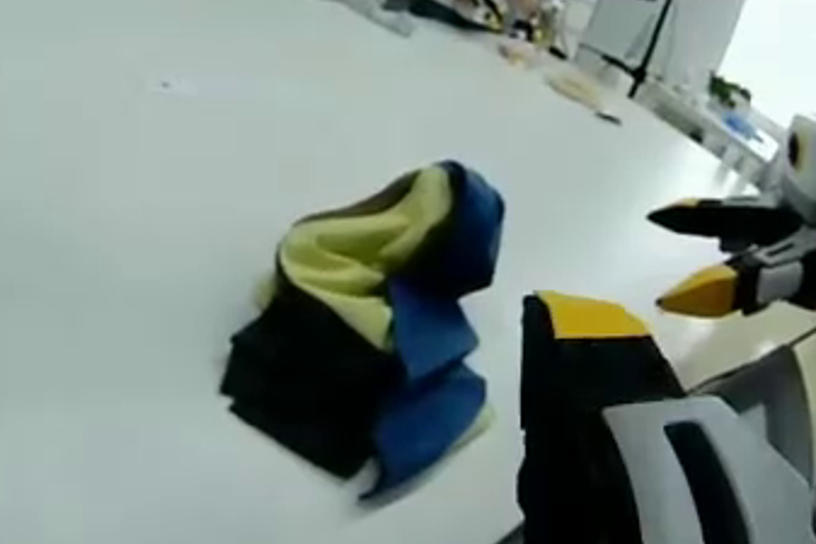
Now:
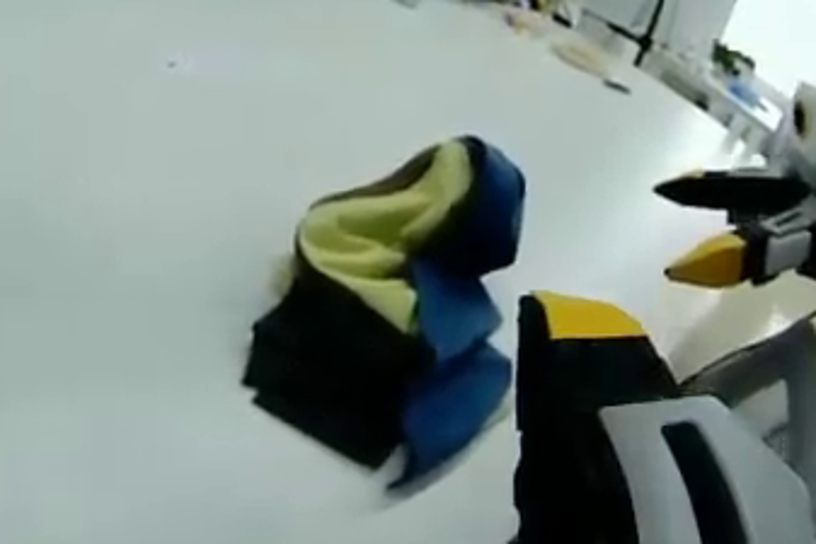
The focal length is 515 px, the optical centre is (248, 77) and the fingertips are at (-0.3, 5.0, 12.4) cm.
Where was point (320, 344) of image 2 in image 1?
[298, 358]
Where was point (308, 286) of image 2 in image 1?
[287, 301]
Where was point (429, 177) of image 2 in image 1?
[409, 200]
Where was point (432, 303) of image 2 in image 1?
[407, 322]
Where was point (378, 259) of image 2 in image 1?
[357, 278]
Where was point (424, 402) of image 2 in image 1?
[395, 418]
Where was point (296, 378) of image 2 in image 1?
[274, 390]
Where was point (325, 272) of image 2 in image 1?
[304, 288]
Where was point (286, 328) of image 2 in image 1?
[266, 341]
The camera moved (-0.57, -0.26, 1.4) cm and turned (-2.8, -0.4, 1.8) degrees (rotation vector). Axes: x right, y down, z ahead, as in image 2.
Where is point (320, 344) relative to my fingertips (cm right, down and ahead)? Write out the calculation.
Same point in image 1: (298, 358)
Lens distortion: too large to triangulate
Depth by eye: about 27.9 cm
Right of the camera: about 4.4 cm
Down from the camera: about 16.1 cm
From the fingertips = (right, down, depth) - fingertips = (4.4, 16.1, 27.9) - (-0.3, 5.0, 12.4) = (4.7, 11.1, 15.5) cm
Between the fingers? no
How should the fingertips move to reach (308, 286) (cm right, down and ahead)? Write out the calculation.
Same point in image 1: (287, 301)
Lens distortion: too large to triangulate
Depth by eye: about 31.2 cm
Right of the camera: about 3.9 cm
Down from the camera: about 13.5 cm
From the fingertips = (right, down, depth) - fingertips = (3.9, 13.5, 31.2) - (-0.3, 5.0, 12.4) = (4.2, 8.5, 18.8) cm
Between the fingers? no
